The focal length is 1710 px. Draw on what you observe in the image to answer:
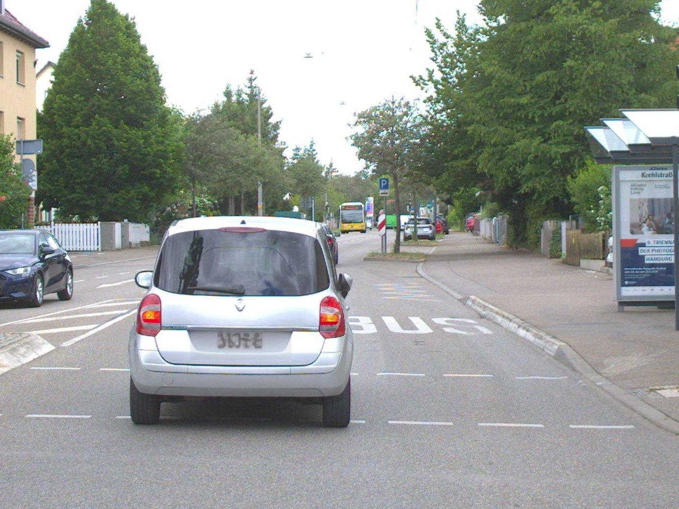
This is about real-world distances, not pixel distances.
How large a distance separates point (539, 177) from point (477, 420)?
43394 millimetres

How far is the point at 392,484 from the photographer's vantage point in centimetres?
1031

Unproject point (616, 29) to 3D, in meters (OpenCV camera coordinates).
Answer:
(8.69, -7.01, 53.73)

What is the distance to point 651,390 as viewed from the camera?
16.1 meters

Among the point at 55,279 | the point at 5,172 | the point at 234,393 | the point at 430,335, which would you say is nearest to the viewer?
the point at 234,393

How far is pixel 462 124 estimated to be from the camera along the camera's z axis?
5958 cm

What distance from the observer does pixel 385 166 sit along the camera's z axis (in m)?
58.8

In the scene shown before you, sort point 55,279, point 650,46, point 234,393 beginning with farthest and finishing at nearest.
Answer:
point 650,46
point 55,279
point 234,393

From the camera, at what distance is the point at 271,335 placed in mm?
11856

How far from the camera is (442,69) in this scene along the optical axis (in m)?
60.2

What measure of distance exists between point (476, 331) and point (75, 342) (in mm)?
6254

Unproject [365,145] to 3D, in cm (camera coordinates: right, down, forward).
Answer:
(92, -390, 6125)

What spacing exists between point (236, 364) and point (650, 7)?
149ft

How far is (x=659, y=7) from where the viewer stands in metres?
55.3

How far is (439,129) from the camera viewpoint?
196 ft

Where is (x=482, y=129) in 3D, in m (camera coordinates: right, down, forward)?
(5.00, -4.32, 59.69)

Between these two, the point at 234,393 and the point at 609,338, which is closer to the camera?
the point at 234,393

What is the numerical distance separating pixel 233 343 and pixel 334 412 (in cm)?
103

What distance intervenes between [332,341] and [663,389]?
519cm

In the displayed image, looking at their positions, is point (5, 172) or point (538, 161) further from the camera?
point (538, 161)

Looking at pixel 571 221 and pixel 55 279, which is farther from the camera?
pixel 571 221

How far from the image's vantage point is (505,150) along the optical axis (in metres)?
56.7

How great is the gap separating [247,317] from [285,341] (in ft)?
1.22
